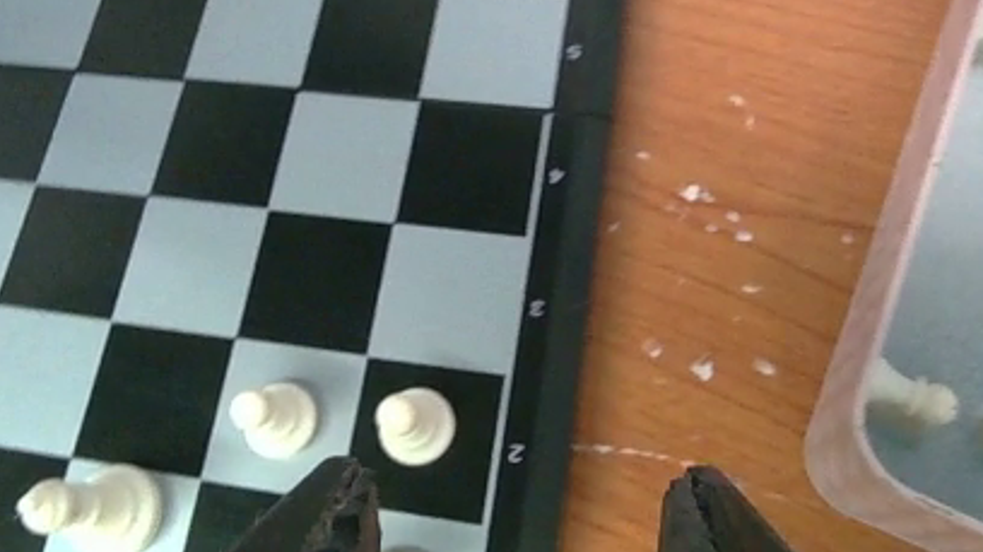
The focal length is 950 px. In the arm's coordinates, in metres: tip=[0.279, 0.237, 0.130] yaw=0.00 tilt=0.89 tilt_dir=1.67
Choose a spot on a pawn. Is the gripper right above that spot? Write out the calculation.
Pawn: at (415, 423)
Spot straight below the gripper: (599, 544)
Offset right in the picture ≈ -0.034 m
Offset up in the picture ≈ 0.023 m
Picture right, in the arm's axes = (cos(yaw), sin(yaw)) = (cos(0.00), sin(0.00)) = (1.000, 0.000)
Picture up, in the arm's axes = (-sin(yaw), cos(yaw)) = (0.000, 1.000)
Move = offset right × picture right + offset up × picture up = -0.034 × (1.000, 0.000) + 0.023 × (0.000, 1.000) = (-0.034, 0.023) m
New position = tip + move = (0.279, 0.237) + (-0.034, 0.023) = (0.245, 0.260) m
Length of the move = √((-0.034)² + 0.023²) = 0.041 m
Lined up (within 0.02 m)? 0.041 ≥ 0.02, so no
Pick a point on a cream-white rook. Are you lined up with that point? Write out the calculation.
Cream-white rook: at (107, 514)
Spot straight below the gripper: (599, 544)
Offset right in the picture ≈ -0.098 m
Offset up in the picture ≈ 0.005 m
Picture right, in the arm's axes = (cos(yaw), sin(yaw)) = (cos(0.00), sin(0.00)) = (1.000, 0.000)
Picture up, in the arm's axes = (-sin(yaw), cos(yaw)) = (0.000, 1.000)
Move = offset right × picture right + offset up × picture up = -0.098 × (1.000, 0.000) + 0.005 × (0.000, 1.000) = (-0.098, 0.005) m
New position = tip + move = (0.279, 0.237) + (-0.098, 0.005) = (0.181, 0.242) m
Length of the move = √((-0.098)² + 0.005²) = 0.098 m
Lined up (within 0.02 m)? 0.098 ≥ 0.02, so no
